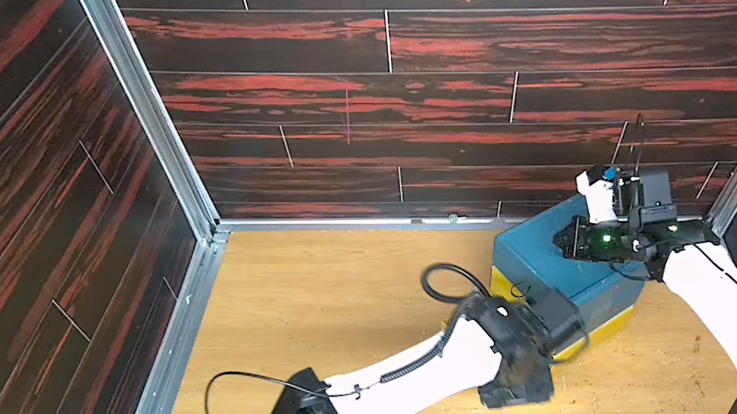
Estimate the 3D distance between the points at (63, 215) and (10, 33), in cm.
24.5
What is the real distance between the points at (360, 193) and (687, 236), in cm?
74.0
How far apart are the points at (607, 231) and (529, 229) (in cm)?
16.9
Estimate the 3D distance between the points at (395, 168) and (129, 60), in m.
0.515
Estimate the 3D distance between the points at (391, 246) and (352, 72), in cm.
39.1
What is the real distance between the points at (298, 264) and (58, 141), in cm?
49.4
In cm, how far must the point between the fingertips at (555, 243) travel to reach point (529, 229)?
5.0
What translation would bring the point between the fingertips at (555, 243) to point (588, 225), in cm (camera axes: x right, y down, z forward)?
2.8, -2.0, -10.1
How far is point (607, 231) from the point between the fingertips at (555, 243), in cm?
13.8
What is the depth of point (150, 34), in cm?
91.0
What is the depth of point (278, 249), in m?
1.206
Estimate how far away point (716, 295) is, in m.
0.572
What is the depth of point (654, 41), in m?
0.920
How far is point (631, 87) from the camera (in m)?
0.987
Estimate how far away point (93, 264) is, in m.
0.868
